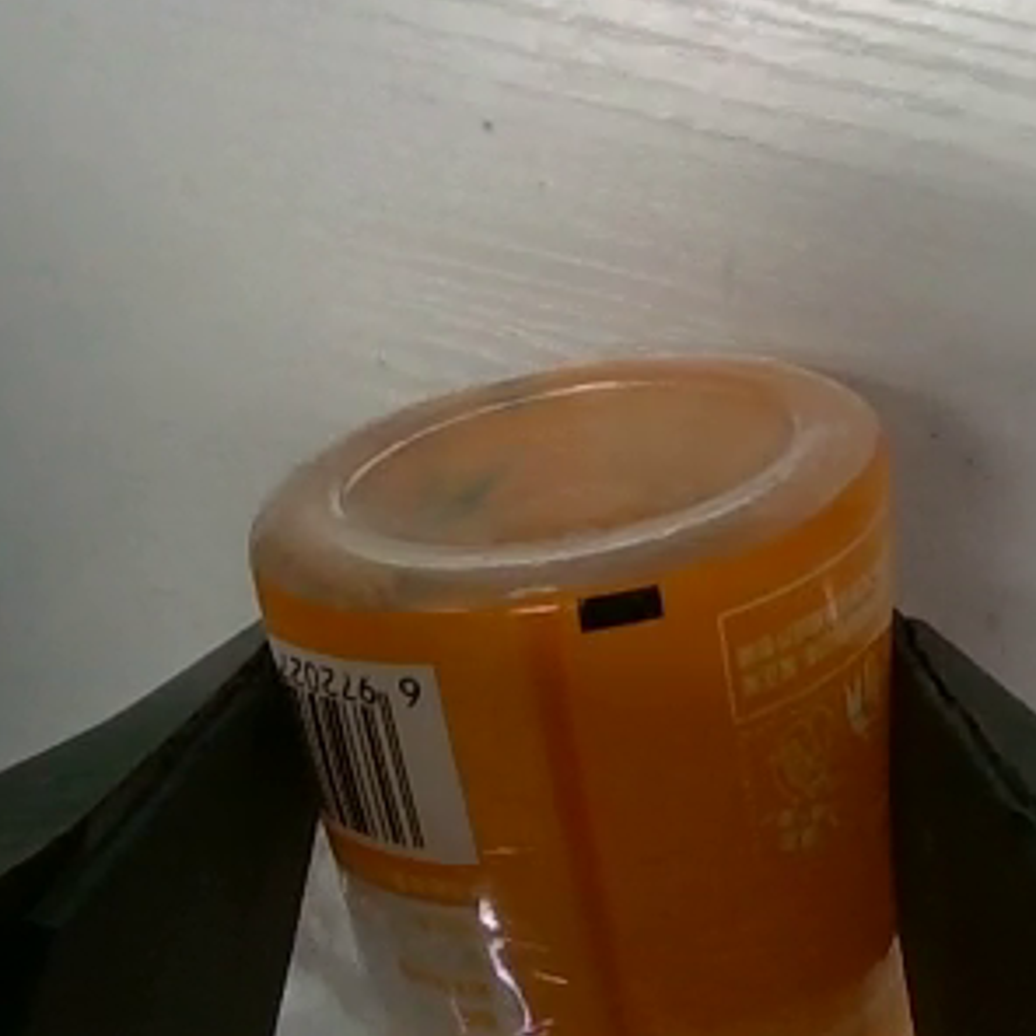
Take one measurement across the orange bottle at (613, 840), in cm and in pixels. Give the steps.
Actual size ≈ 5.3 cm
Opposite edges: (332, 852), (892, 830)
Size in pixels = sqrt((892 - 332)^2 + (852 - 830)^2) = 560 px
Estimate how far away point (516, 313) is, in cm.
19.1
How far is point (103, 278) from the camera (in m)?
0.200
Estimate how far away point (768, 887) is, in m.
0.120
